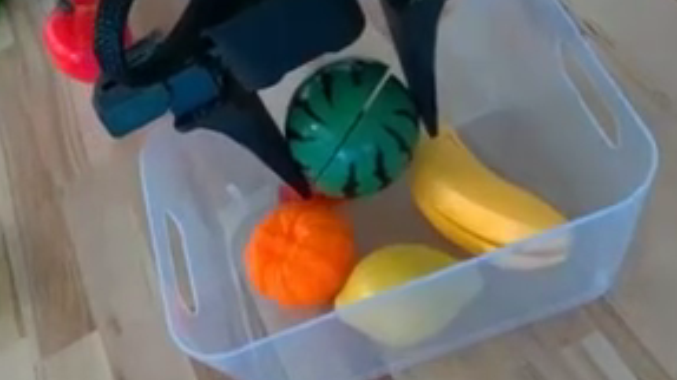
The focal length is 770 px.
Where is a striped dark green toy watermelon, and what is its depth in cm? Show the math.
Location: (352, 123)
Edge pixels: (300, 162), (406, 91)
Apparent span = sqrt((406 - 300)**2 + (162 - 91)**2) = 128 px
Real span ~ 5.5 cm
Depth = focal length * real span / apparent span = 770 * 5.5 / 128 = 33.1 cm
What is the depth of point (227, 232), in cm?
42.8
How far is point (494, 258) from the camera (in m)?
0.279
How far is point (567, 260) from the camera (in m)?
0.294
